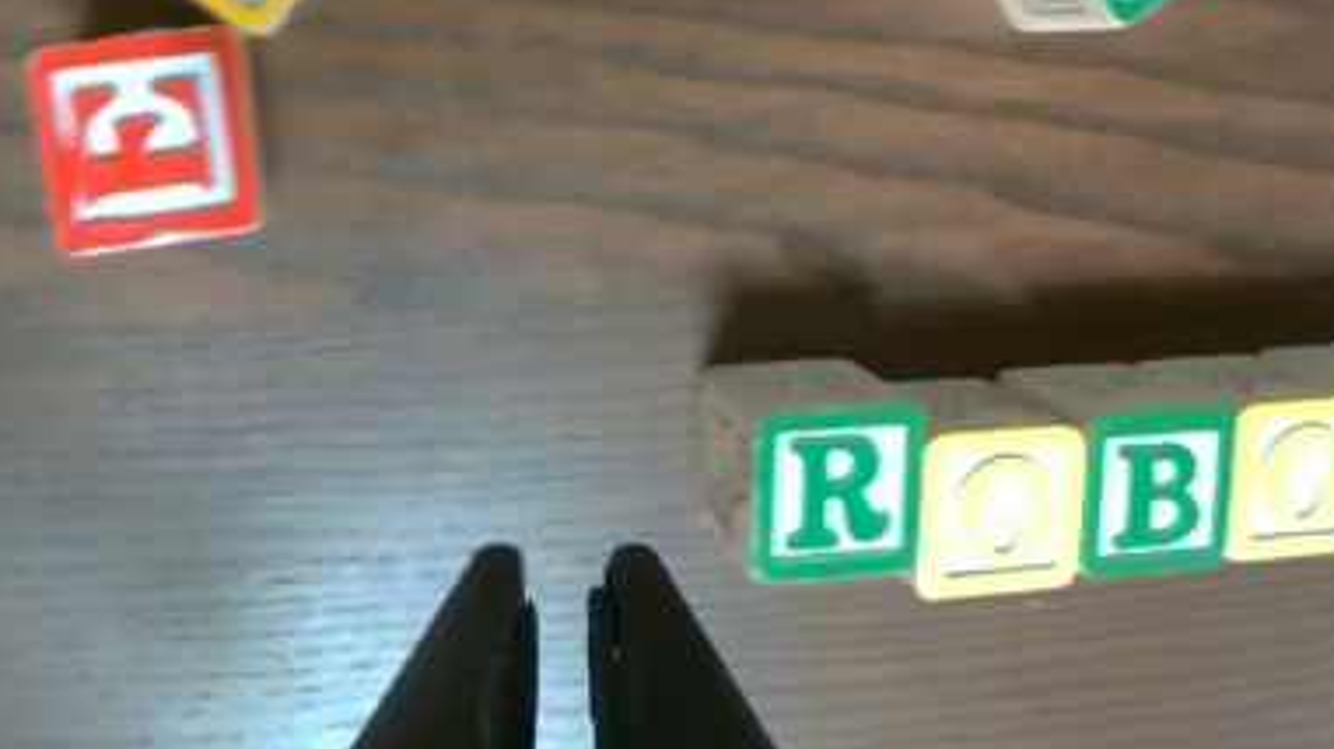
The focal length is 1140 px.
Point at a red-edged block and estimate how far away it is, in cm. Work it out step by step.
Location: (145, 124)
Endpoints: (43, 153), (255, 126)
Apparent size = sqrt((255 - 43)**2 + (153 - 126)**2) = 214 px
Physical size ~ 3.0 cm
Depth = focal length * physical size / apparent size = 1140 * 3.0 / 214 = 16.0 cm
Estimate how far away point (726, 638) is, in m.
0.224
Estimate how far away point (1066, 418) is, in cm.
20.0
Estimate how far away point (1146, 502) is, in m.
0.202
